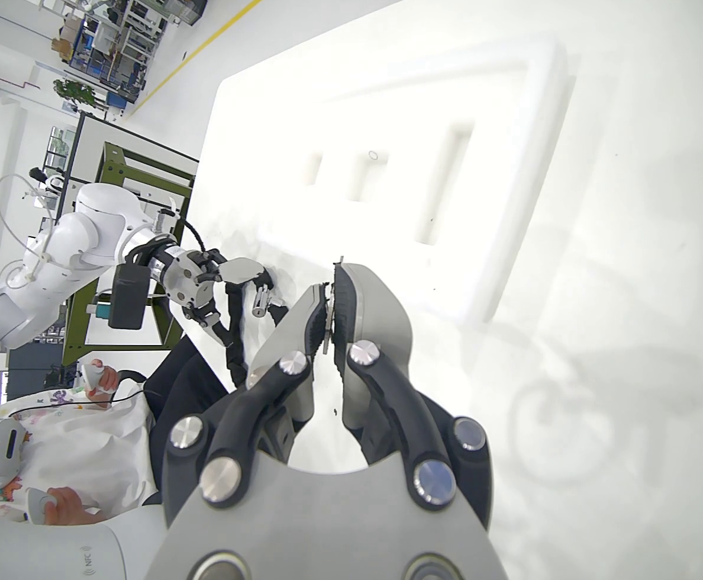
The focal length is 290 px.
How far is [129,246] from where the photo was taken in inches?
13.59

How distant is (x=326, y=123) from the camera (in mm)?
330

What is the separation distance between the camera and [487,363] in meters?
0.23

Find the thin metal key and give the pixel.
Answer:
(328, 324)

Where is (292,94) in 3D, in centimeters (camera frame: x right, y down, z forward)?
(-9.8, -31.2, 43.8)

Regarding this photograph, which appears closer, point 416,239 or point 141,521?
point 416,239

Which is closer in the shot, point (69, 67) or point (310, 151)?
point (310, 151)

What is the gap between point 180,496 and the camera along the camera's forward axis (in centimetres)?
5.8

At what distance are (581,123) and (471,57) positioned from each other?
3.77 inches

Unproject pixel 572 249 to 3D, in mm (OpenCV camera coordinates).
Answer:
(153, -28, 196)

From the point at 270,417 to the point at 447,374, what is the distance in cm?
20.6

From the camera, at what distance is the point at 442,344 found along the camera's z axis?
253 millimetres

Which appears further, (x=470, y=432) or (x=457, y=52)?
(x=457, y=52)

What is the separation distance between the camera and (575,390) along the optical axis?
0.19m

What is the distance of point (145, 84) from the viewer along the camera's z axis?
14.080ft

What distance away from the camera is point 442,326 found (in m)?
0.25

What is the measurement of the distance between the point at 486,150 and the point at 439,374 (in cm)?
18.6

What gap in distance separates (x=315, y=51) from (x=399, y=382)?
0.52m
